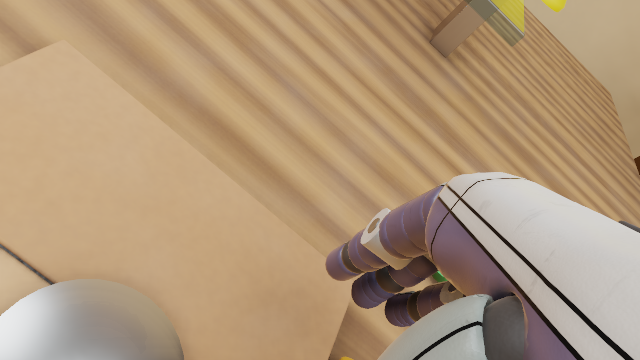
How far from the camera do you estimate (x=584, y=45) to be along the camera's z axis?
1231mm

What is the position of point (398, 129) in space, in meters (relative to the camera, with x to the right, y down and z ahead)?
(0.070, -0.045, 0.434)

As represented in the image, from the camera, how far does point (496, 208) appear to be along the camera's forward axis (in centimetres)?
10.0

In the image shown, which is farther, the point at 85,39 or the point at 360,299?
the point at 85,39

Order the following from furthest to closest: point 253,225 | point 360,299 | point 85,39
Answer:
1. point 85,39
2. point 253,225
3. point 360,299

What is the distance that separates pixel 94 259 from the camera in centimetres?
19.1

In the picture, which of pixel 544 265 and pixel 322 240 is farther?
pixel 322 240

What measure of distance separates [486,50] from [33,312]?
0.720 meters

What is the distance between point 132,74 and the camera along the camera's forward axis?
0.280 metres

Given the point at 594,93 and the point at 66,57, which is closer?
the point at 66,57

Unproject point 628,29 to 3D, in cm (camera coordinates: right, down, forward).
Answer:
(75.3, -36.7, 118.0)

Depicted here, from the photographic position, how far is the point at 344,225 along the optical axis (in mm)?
318

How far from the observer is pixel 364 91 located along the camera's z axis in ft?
1.428

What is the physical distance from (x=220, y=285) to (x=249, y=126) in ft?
0.418

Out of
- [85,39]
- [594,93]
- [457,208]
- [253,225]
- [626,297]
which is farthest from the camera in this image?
[594,93]

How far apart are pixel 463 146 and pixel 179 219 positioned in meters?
0.350

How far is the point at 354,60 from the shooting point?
45.7 centimetres

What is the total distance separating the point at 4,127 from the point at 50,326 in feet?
0.300

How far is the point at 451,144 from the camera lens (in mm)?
483

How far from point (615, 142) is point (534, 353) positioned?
1.006m

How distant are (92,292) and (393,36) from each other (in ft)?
1.501

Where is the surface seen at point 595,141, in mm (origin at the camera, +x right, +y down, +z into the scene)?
(473, -66, 831)

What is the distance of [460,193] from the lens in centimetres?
11.7
